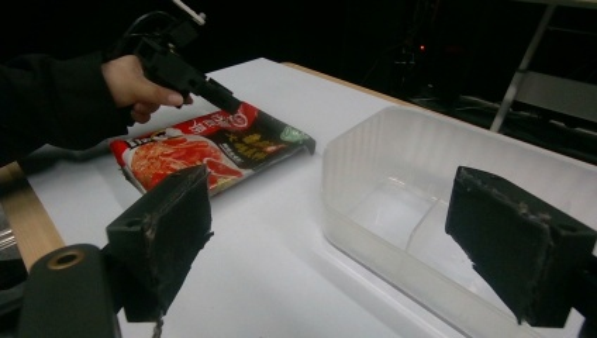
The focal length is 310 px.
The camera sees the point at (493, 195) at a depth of 3 inches.
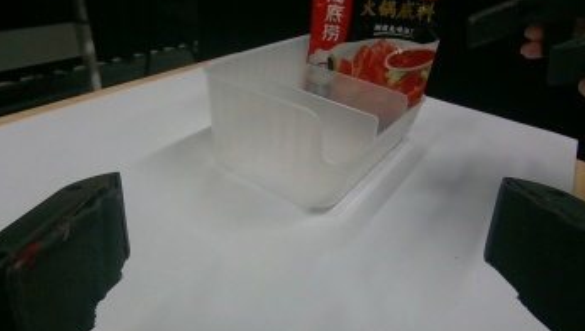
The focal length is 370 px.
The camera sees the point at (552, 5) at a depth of 11 inches.
